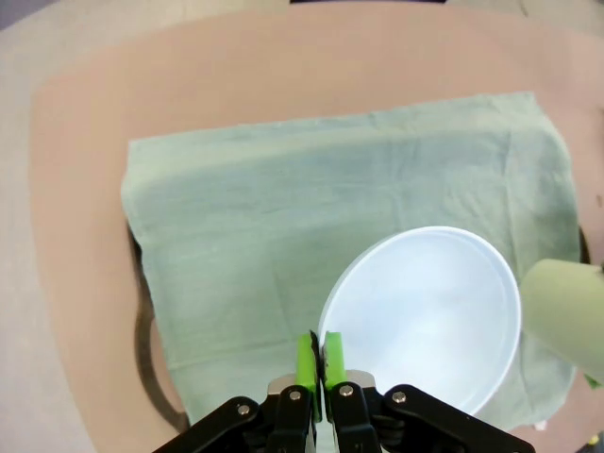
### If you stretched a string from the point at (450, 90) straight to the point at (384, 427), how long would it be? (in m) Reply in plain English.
The distance separating the point at (450, 90) and the point at (384, 427) is roughly 0.322 metres.

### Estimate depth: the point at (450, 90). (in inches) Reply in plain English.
In camera coordinates, the point at (450, 90) has a depth of 11.9 inches.

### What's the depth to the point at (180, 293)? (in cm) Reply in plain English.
Looking through the camera, the point at (180, 293) is about 25.0 centimetres away.

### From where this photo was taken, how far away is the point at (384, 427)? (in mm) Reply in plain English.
Relative to the camera, the point at (384, 427) sits at a depth of 93 millimetres.

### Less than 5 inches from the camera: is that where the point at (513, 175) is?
No.

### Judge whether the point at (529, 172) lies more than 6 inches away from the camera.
Yes.

